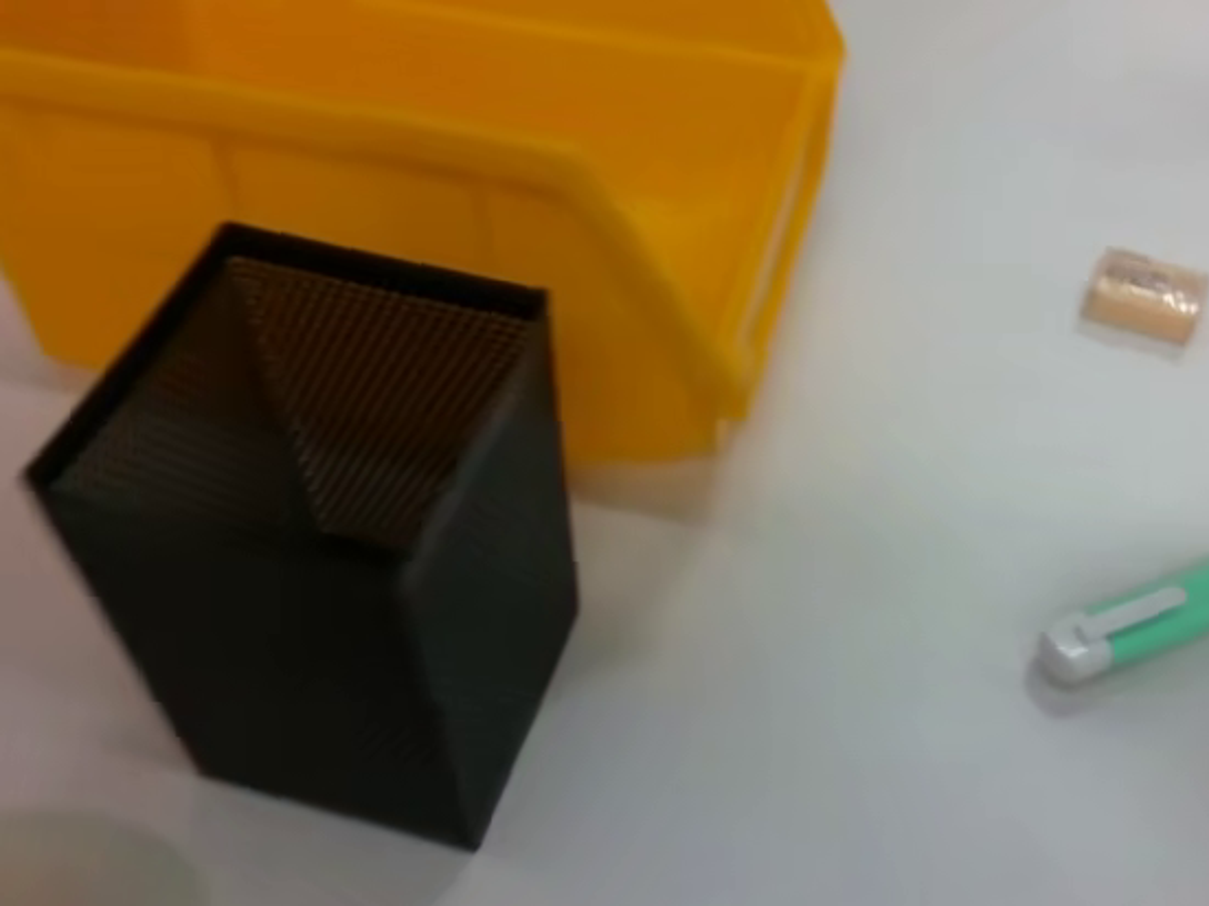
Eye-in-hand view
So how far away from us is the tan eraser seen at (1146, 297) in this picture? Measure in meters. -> 0.405 m
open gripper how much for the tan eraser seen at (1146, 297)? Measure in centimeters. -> 3.4 cm
